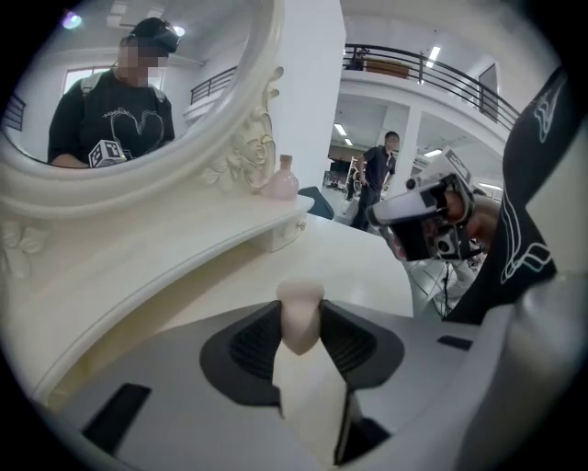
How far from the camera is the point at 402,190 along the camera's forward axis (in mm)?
2086

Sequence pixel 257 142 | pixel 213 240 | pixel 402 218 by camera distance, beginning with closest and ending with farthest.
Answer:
pixel 402 218 → pixel 213 240 → pixel 257 142

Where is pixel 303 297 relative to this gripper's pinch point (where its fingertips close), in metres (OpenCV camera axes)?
(-0.003, -0.006, -0.009)

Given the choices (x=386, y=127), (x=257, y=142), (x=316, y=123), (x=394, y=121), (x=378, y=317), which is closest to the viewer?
(x=378, y=317)

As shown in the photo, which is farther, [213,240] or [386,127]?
[386,127]

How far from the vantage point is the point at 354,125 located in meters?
3.333

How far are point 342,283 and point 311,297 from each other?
0.174 metres

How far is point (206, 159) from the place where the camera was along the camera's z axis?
7.26 inches

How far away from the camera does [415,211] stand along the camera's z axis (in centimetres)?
12.1

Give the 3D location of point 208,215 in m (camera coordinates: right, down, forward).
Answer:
(-0.155, -0.035, 0.217)

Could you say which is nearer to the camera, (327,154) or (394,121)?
(327,154)

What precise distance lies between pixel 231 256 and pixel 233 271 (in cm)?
4.5

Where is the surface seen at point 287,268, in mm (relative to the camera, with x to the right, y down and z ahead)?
(-19, 64, 266)

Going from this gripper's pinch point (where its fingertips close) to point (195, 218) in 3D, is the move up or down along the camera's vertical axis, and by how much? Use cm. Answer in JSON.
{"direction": "up", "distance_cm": 8.2}

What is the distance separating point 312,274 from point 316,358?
0.146 meters

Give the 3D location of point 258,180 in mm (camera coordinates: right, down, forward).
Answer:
(-95, -136, 324)

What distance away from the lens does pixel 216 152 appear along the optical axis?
0.646 ft

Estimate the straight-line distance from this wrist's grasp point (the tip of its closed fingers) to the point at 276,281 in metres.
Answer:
0.135

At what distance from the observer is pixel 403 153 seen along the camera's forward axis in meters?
1.844

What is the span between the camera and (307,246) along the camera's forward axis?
344 millimetres

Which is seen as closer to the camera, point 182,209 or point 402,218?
point 402,218

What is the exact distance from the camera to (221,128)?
0.179 meters

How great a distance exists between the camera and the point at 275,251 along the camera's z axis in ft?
0.995

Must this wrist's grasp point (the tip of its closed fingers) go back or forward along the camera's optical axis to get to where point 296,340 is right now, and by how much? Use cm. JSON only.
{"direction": "back", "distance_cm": 2.4}

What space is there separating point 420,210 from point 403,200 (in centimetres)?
2.2

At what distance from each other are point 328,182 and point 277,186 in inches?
183.23

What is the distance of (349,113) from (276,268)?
4278 mm
